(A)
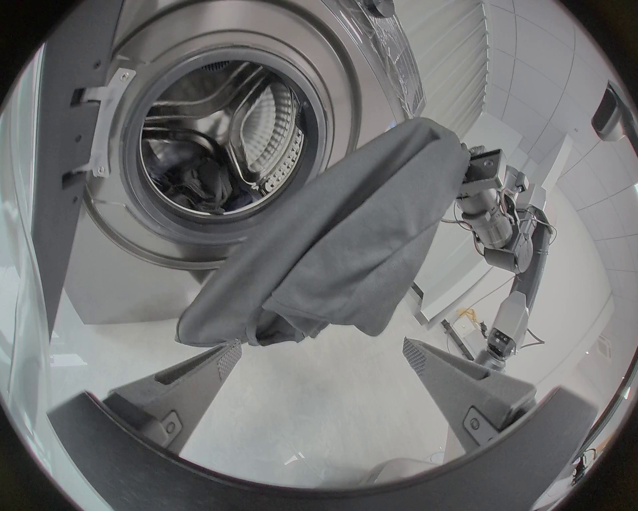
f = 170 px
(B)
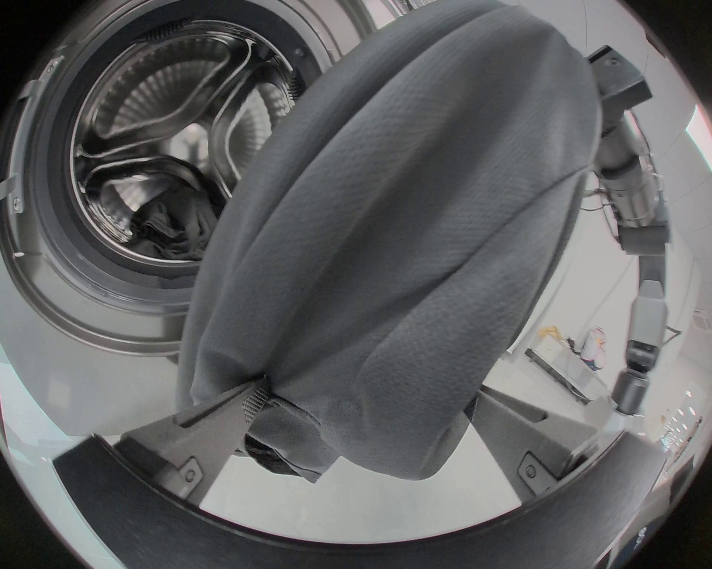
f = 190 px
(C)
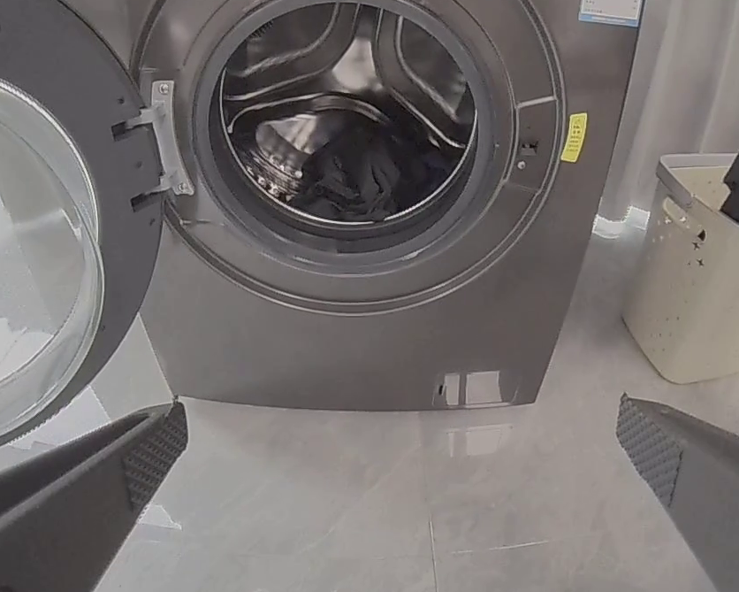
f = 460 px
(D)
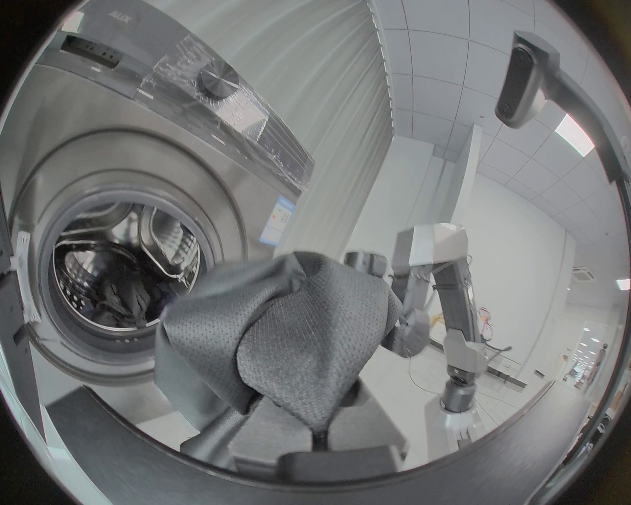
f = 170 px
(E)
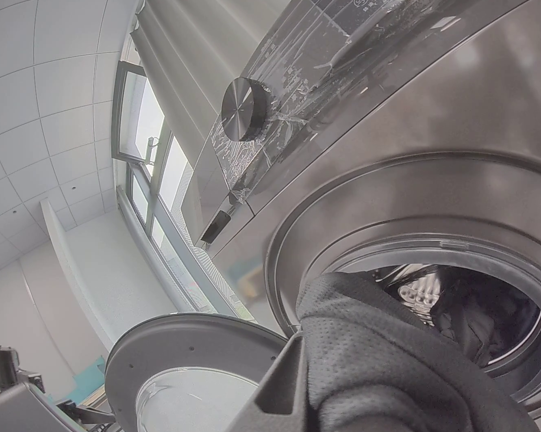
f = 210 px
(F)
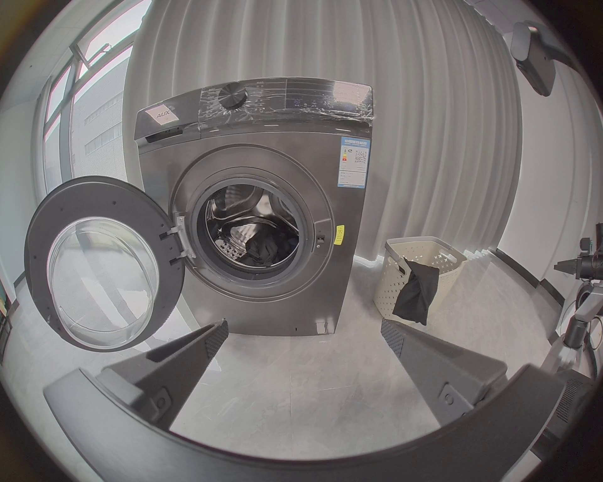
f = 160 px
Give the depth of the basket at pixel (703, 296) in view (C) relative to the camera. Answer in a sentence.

It's about 63.0cm away.

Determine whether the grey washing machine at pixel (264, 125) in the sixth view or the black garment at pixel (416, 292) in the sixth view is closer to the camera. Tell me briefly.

The grey washing machine.

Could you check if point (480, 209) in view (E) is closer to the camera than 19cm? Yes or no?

Yes.

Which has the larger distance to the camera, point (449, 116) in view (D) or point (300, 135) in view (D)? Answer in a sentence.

I'd go with point (449, 116) in view (D).

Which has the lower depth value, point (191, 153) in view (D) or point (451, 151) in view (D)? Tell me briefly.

Point (191, 153) in view (D), by the look of it.

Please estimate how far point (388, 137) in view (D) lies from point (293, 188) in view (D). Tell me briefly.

roughly 276.7cm

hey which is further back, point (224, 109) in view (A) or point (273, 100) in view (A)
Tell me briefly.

Point (273, 100) in view (A).

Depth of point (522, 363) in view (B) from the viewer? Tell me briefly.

About 142.7cm.

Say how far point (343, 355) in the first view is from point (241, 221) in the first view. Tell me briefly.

Around 68.7cm, point to point.

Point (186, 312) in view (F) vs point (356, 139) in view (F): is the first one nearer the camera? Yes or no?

No.

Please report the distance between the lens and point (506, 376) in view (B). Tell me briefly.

Close to 115.6cm.

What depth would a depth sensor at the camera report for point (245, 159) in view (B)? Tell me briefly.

35.2cm from the camera.

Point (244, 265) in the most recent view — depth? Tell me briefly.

Around 54.0cm.

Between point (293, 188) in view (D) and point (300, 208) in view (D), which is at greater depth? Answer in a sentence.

Point (300, 208) in view (D) is more distant.

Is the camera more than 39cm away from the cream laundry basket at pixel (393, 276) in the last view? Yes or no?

Yes.

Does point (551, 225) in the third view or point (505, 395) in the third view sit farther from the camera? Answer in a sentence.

I think point (505, 395) in the third view.

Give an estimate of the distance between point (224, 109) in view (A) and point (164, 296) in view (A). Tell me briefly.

roughly 48.0cm

